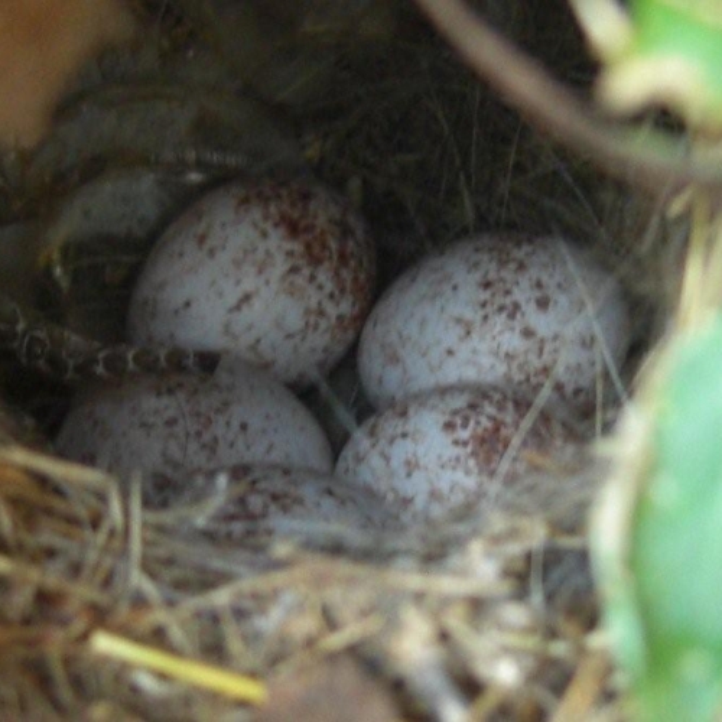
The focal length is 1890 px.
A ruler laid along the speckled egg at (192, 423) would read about 16mm.
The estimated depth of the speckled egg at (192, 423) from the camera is 122mm.
